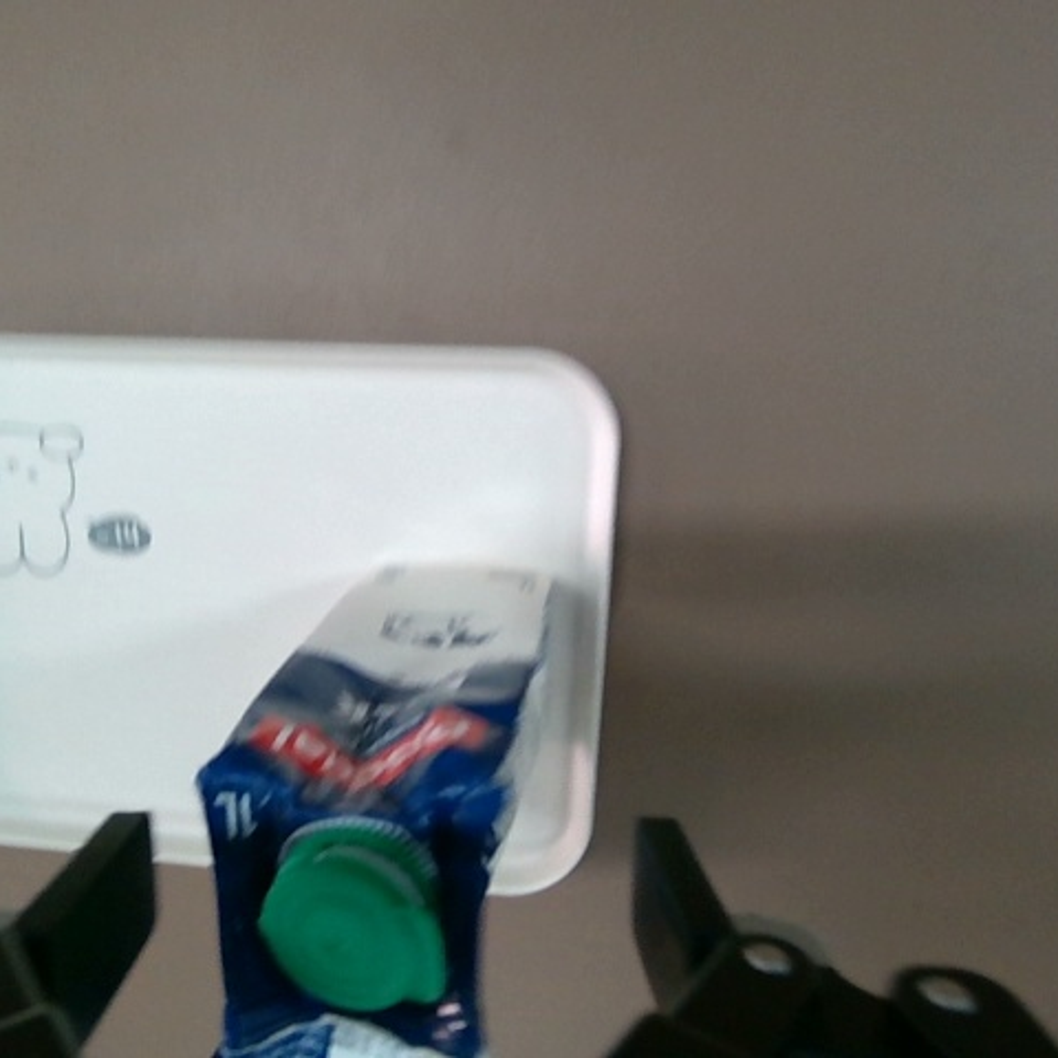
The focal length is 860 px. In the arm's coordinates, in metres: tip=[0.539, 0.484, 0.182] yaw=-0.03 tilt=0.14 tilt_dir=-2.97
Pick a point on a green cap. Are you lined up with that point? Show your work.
Green cap: at (349, 924)
Where the gripper would land: (404, 839)
Error right in the picture ≈ -0.010 m
Error up in the picture ≈ -0.013 m
Picture right, in the arm's axes = (cos(yaw), sin(yaw)) = (cos(-0.03), sin(-0.03)) = (1.000, -0.030)
Picture up, in the arm's axes = (-sin(yaw), cos(yaw)) = (0.030, 1.000)
Move = error right × picture right + error up × picture up = -0.010 × (1.000, -0.030) + (-0.013) × (0.030, 1.000) = (-0.010, -0.013) m
Target = tip + move = (0.539, 0.484) + (-0.010, -0.013) = (0.529, 0.471) m
Distance to move = √((-0.010)² + (-0.013)²) = 0.016 m
Lined up (within 0.02 m)? 0.016 < 0.02, so yes
